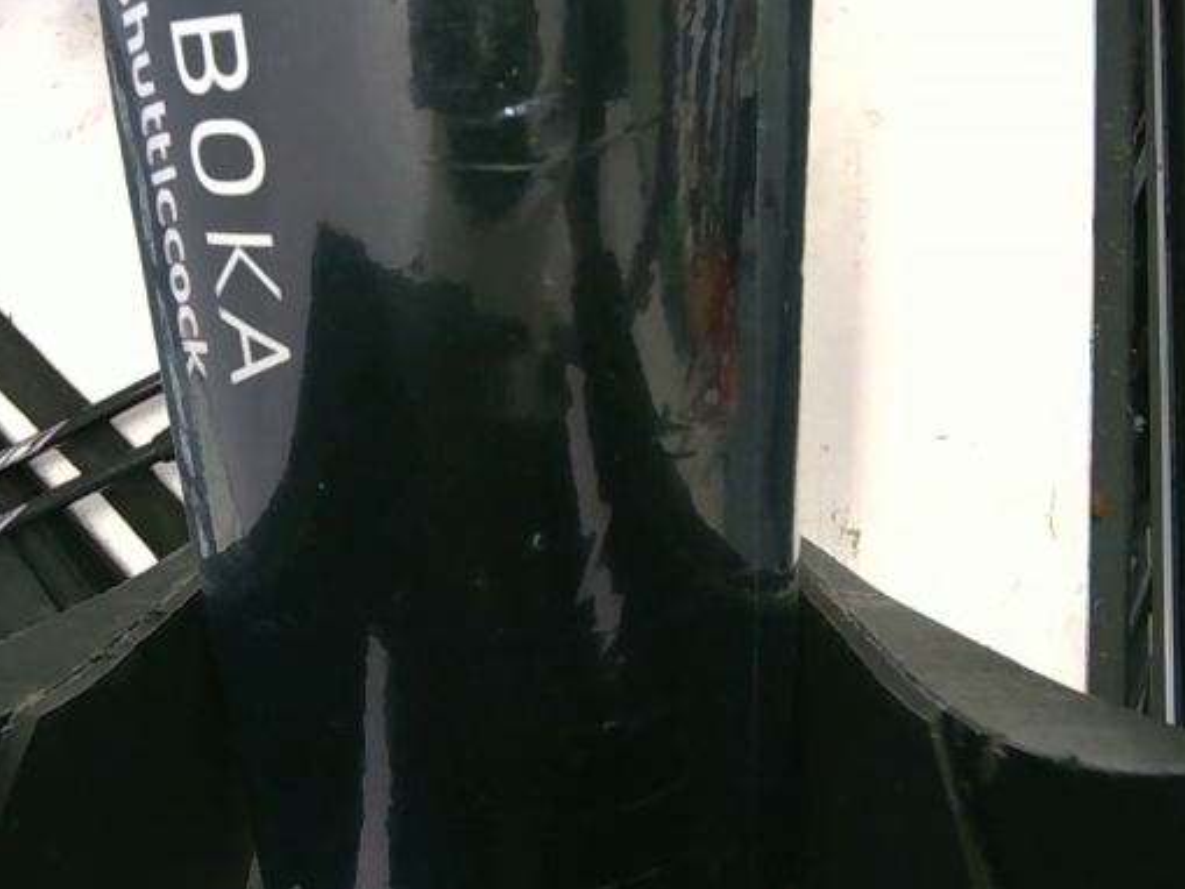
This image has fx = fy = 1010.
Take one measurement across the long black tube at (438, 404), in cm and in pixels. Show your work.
True size ≈ 6.2 cm
Endpoints: (171, 404), (795, 404)
Size in pixels = 795 − 171 = 624 px
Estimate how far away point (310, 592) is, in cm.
9.5
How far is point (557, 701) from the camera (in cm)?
9.5
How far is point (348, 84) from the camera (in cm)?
7.9
